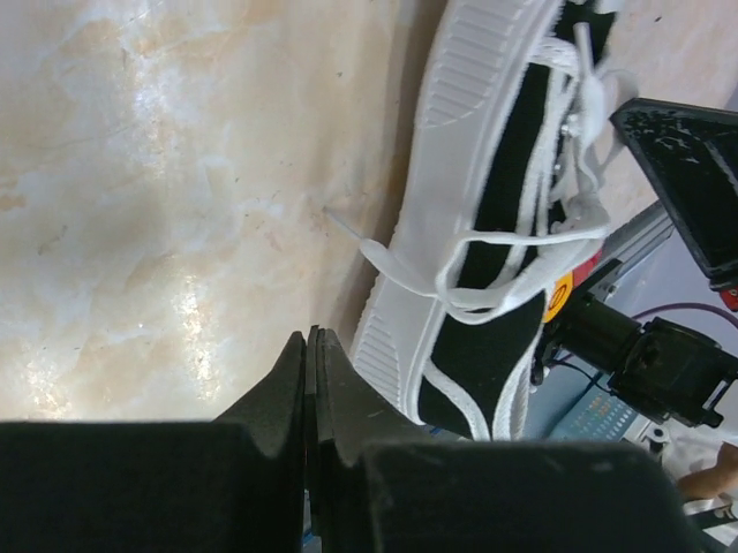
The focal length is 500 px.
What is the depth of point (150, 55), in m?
0.128
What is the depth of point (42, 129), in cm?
12.0
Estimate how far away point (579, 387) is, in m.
0.854
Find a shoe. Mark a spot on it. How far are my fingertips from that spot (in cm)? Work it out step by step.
Where the fingertips would meet: pixel (314, 341), depth ≈ 14.9 cm
Shoe: pixel (495, 40), depth ≈ 15.5 cm
Forward = object depth − fingertip depth = 15.5 − 14.9 = 0.6 cm
Right of the fingertips ≈ 5.7 cm
Down from the fingertips ≈ -9.3 cm
Distance = √(forward² + right² + down²) = √(0.6² + 5.7² + (-9.3)²) = 10.9 cm
